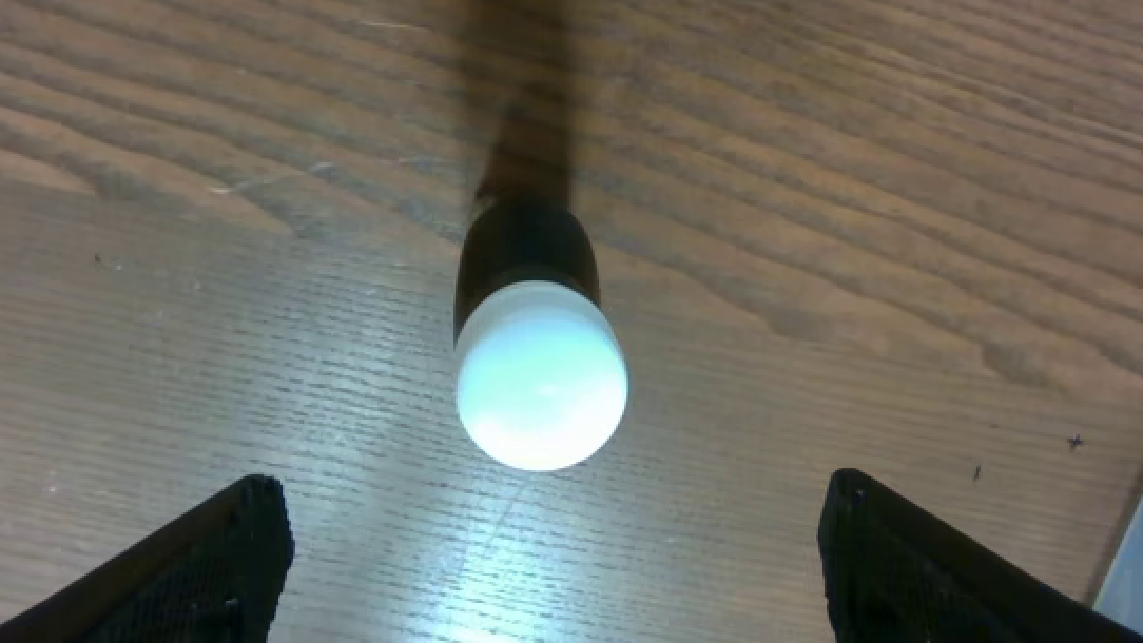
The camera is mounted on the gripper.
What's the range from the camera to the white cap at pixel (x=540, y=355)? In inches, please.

Its depth is about 4 inches.

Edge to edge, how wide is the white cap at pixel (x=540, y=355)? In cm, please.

Best guess: 3 centimeters.

